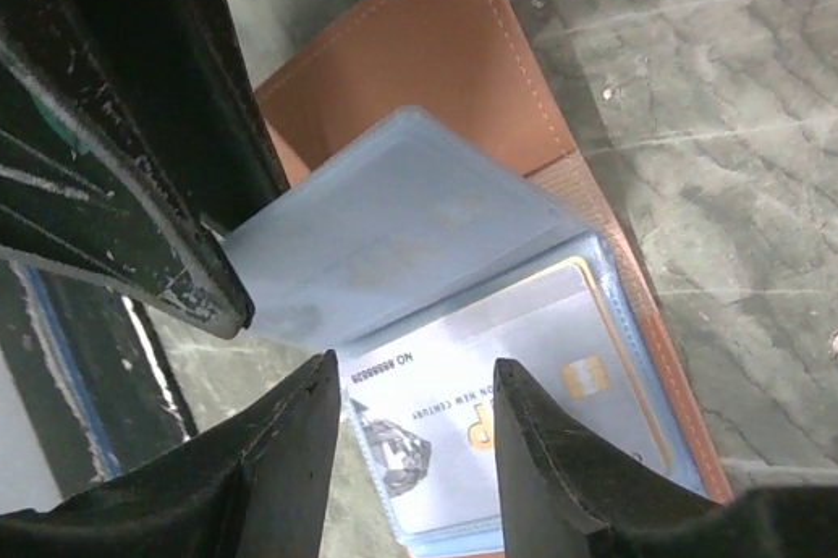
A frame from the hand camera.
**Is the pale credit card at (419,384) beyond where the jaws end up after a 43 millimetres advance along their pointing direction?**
no

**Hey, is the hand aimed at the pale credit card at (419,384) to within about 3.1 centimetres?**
no

